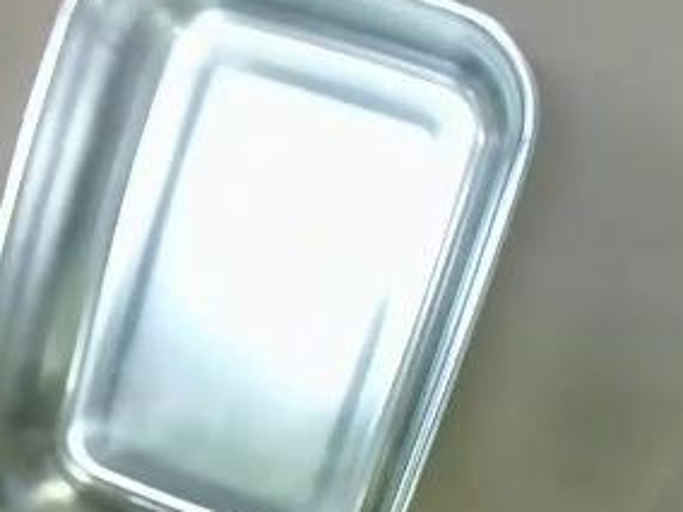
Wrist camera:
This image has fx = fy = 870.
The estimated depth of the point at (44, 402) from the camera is 268 mm.
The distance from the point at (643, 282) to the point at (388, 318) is 79 mm.
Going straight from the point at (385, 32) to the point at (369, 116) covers 28 mm.
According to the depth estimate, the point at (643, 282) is 255 mm from the camera.
